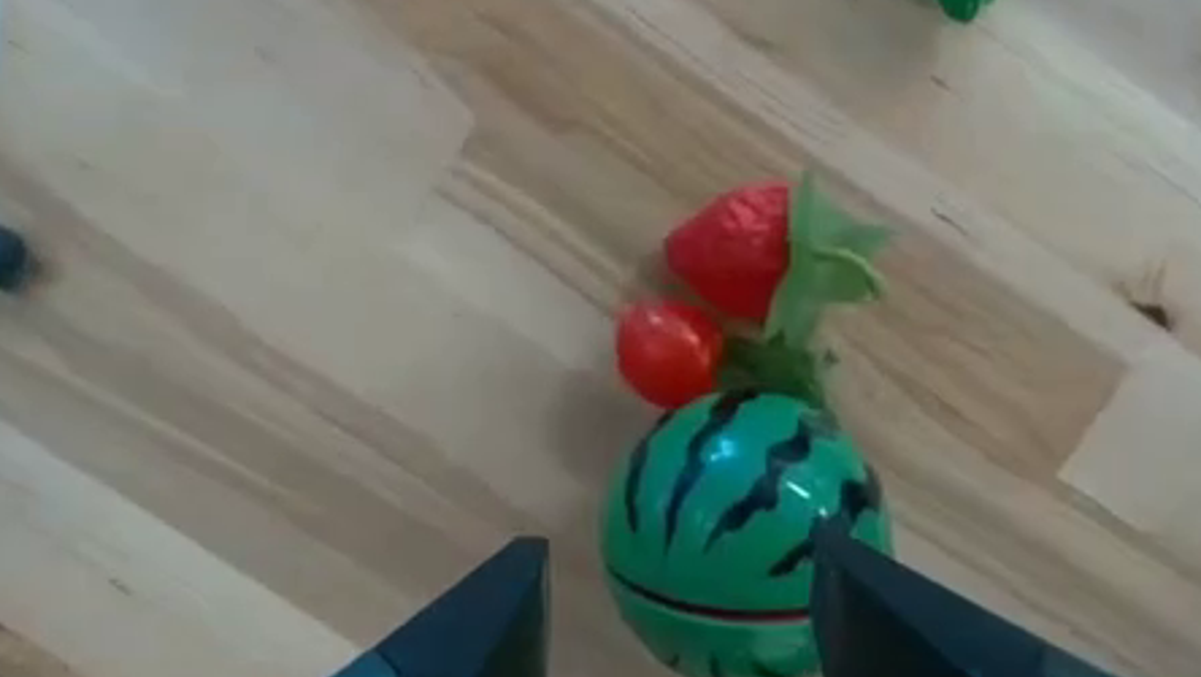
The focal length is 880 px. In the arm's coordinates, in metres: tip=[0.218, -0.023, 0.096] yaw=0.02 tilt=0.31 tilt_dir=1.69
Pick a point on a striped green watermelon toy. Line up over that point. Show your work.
Striped green watermelon toy: at (742, 534)
Going straight down, the gripper lands at: (671, 503)
Gap right in the picture ~ 0.014 m
Gap up in the picture ~ -0.005 m
Picture right, in the arm's axes = (cos(yaw), sin(yaw)) = (cos(0.02), sin(0.02)) = (1.000, 0.020)
Picture up, in the arm's axes = (-sin(yaw), cos(yaw)) = (-0.020, 1.000)
Move = gap right * picture right + gap up * picture up = 0.014 * (1.000, 0.020) + (-0.005) * (-0.020, 1.000) = (0.014, -0.005) m
Goal = tip + move = (0.218, -0.023) + (0.014, -0.005) = (0.232, -0.028) m
Distance to move = sqrt(0.014**2 + (-0.005)**2) = 0.015 m
Lined up already (within 0.02 m)? 0.015 < 0.02, so yes
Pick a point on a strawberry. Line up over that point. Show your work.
Strawberry: at (734, 245)
Going straight down, the gripper lands at: (671, 503)
Gap right in the picture ~ 0.014 m
Gap up in the picture ~ 0.054 m
Picture right, in the arm's axes = (cos(yaw), sin(yaw)) = (cos(0.02), sin(0.02)) = (1.000, 0.020)
Picture up, in the arm's axes = (-sin(yaw), cos(yaw)) = (-0.020, 1.000)
Move = gap right * picture right + gap up * picture up = 0.014 * (1.000, 0.020) + 0.054 * (-0.020, 1.000) = (0.013, 0.054) m
Goal = tip + move = (0.218, -0.023) + (0.013, 0.054) = (0.231, 0.031) m
Distance to move = sqrt(0.013**2 + 0.054**2) = 0.056 m
Lined up already (within 0.02 m)? 0.056 >= 0.02, so no
